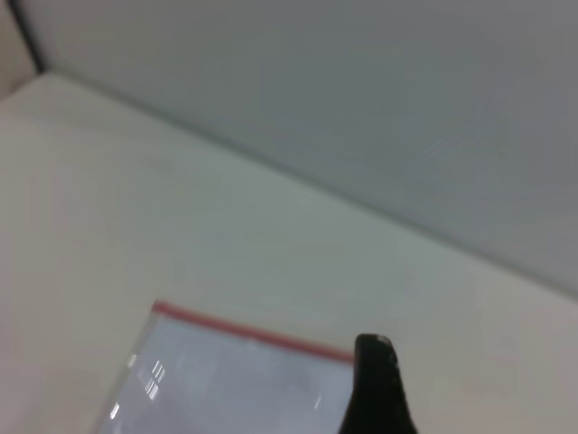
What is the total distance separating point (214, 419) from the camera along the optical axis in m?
0.592

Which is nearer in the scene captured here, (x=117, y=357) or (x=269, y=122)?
(x=117, y=357)

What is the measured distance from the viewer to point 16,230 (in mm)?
741

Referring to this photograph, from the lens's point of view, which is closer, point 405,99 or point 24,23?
point 405,99

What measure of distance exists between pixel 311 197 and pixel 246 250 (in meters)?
0.142

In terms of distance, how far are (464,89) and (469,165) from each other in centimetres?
11.7

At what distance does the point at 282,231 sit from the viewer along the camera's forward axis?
783mm

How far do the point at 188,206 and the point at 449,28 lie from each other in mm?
420

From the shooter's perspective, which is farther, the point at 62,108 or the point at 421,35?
the point at 62,108

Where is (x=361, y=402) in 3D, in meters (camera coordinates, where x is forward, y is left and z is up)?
(0.094, -0.013, -0.031)

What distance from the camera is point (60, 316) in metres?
0.661

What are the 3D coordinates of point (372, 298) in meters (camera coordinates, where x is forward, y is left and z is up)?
(0.730, -0.117, -0.103)

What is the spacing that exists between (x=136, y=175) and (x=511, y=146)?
51.7cm

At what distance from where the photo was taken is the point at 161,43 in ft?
2.546

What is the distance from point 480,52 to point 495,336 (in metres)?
0.362

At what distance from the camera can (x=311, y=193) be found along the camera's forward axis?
0.835m

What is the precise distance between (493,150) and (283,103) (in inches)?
11.06

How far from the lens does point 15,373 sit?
61.3cm

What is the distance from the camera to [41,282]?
2.265ft

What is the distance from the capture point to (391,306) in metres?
0.728

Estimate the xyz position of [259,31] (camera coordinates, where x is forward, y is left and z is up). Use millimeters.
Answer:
(679, 30, 234)
